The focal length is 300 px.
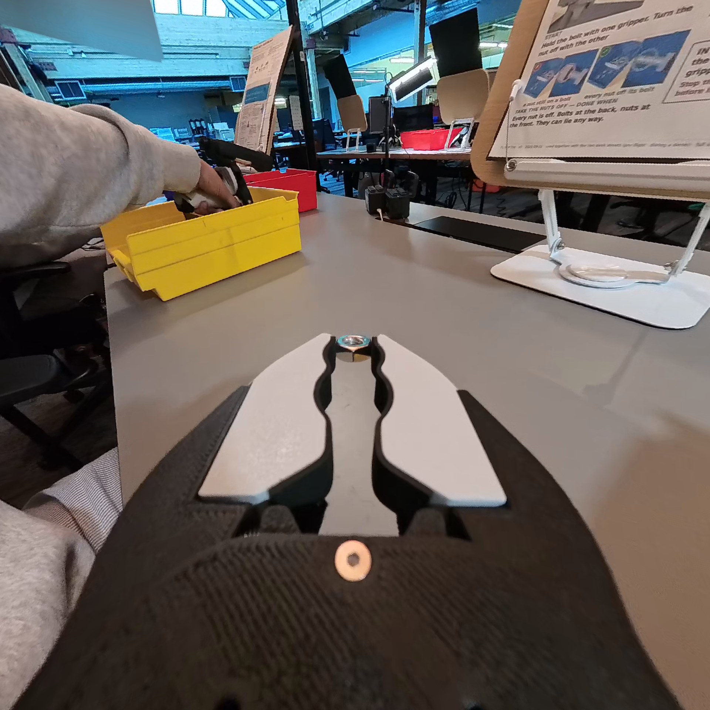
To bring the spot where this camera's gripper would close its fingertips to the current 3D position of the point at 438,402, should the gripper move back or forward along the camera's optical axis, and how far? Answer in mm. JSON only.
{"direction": "back", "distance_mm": 54}

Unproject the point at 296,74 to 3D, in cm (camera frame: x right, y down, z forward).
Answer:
(-26.4, -126.9, 134.9)

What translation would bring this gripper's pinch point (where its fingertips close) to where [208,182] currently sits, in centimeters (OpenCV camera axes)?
(-24.9, -28.6, 35.9)

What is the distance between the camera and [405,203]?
2.287ft

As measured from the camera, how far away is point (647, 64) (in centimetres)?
25.9

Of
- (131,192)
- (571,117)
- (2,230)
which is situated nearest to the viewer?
(571,117)

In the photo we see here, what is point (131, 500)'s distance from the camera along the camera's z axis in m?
0.063

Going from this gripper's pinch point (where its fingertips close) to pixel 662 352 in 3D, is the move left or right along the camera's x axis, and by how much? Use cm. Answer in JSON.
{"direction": "right", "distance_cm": 28.9}

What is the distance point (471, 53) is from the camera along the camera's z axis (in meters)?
1.521

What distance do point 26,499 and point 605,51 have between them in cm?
167.7

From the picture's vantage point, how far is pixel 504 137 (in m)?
0.348

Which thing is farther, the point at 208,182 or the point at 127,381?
the point at 208,182

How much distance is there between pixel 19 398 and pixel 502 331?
481 mm

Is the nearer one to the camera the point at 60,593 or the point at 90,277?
the point at 60,593

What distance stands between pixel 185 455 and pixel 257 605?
0.133 feet

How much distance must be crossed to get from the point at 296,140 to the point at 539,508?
5.195 m

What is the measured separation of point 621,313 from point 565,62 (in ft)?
0.869

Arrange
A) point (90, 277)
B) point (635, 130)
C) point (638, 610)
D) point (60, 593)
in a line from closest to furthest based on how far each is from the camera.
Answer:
point (638, 610) < point (60, 593) < point (635, 130) < point (90, 277)

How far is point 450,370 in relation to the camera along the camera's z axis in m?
0.286

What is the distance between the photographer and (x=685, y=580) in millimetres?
149

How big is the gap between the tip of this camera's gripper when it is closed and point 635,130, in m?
0.340

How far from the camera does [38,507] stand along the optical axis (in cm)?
29.2

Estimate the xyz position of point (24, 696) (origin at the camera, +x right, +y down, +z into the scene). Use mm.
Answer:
(-44, 46, 40)

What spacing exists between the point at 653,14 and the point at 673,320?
0.893 ft

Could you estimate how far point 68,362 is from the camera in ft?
4.425

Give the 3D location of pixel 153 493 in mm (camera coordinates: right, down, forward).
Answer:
(-43, 30, 64)
